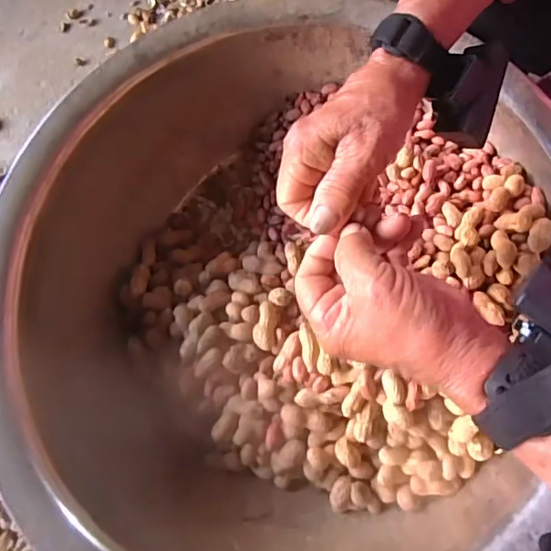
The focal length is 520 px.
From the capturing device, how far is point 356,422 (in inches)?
16.09

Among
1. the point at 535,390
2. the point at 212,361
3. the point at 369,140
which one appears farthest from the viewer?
the point at 212,361

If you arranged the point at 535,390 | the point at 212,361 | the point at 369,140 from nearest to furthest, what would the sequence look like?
the point at 535,390
the point at 369,140
the point at 212,361

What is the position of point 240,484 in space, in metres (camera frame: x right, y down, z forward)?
(-0.021, 0.156, 0.469)

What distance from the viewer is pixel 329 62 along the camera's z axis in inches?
17.88

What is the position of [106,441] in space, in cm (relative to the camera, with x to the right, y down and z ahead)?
(-12.2, 11.6, 45.8)

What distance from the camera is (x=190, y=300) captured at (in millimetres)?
474

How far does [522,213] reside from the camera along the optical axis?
1.271ft

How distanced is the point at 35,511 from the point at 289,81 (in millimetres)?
369

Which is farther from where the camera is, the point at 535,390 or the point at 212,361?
the point at 212,361

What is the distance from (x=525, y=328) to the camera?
0.286 metres

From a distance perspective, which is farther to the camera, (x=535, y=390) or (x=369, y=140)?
(x=369, y=140)

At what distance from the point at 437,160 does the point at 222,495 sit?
31.7 centimetres

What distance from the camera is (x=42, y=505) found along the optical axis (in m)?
0.373

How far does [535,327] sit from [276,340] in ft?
0.692

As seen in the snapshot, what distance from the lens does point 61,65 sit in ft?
2.602

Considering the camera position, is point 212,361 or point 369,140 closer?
point 369,140

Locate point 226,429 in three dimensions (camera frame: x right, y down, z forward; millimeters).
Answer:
(-32, 111, 453)

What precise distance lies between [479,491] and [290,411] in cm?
14.4

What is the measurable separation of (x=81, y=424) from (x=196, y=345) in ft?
0.338

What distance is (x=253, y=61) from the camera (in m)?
0.458

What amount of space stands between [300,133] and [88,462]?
28.7 centimetres

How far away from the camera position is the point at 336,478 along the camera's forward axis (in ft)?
1.438
